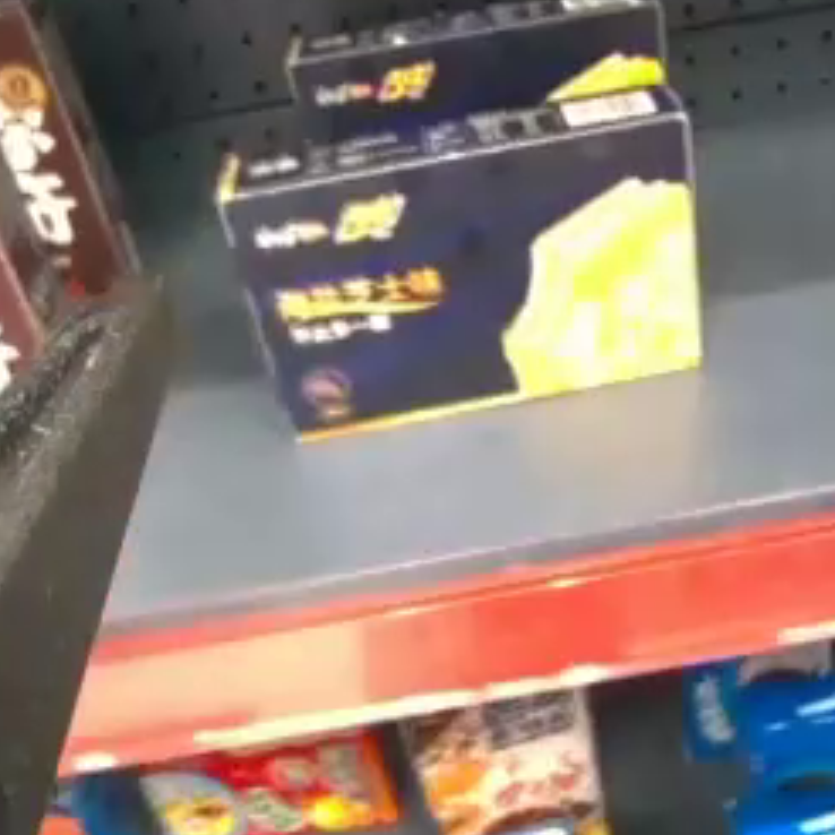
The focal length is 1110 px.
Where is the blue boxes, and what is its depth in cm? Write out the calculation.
Location: (490, 218)
Edge pixels: (250, 302), (695, 225)
Apparent size = √((695 − 250)² + (302 − 225)²) = 452 px
Actual size ≈ 15.3 cm
Distance from the camera = focal length × actual size / apparent size = 1110 × 15.3 / 452 = 37.6 cm
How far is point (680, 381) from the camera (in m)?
0.41
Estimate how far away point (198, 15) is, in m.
0.52
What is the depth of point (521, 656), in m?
0.35
